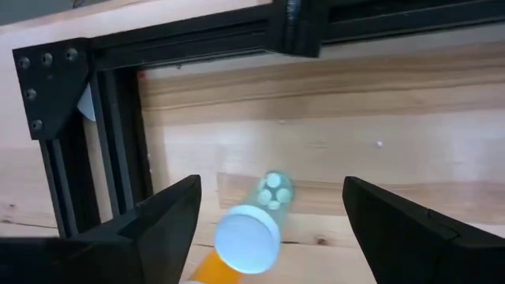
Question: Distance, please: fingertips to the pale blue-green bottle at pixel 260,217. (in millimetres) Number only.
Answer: 19

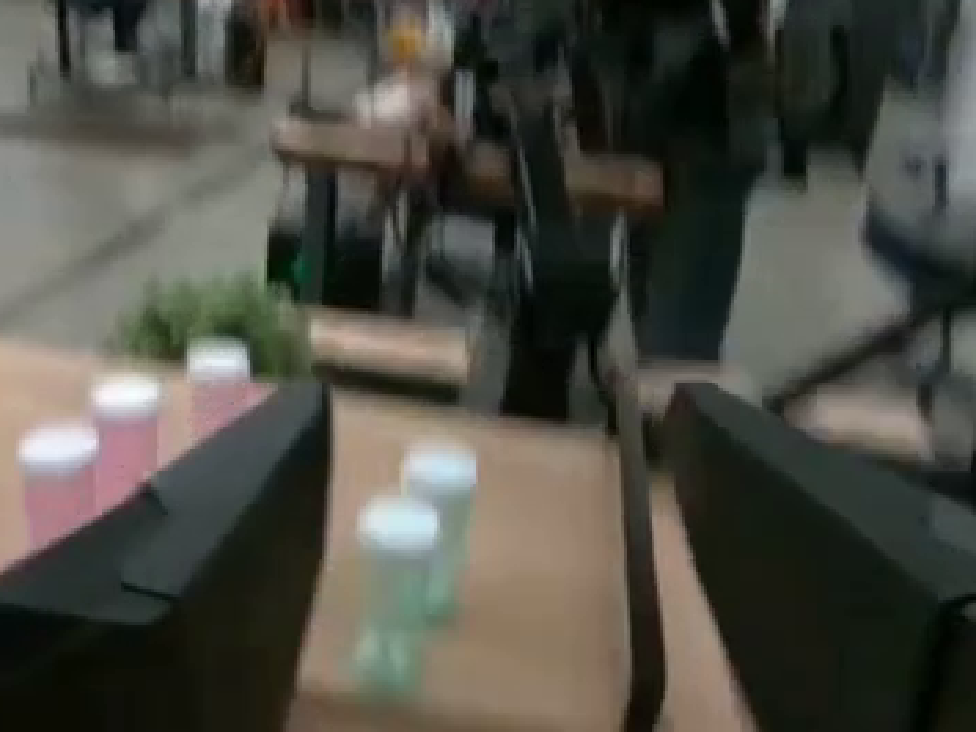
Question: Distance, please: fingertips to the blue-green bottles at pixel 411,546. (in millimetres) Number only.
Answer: 182

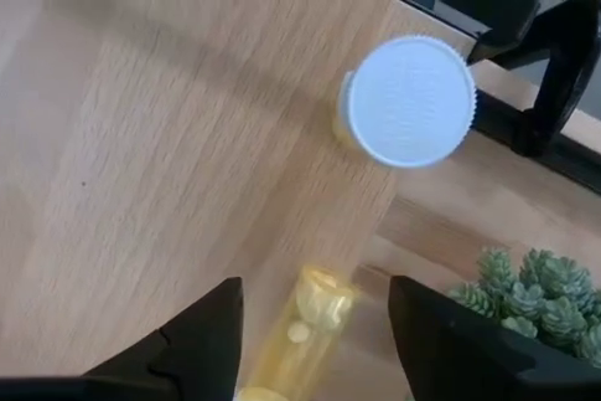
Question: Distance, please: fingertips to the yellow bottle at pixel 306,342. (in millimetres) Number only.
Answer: 49

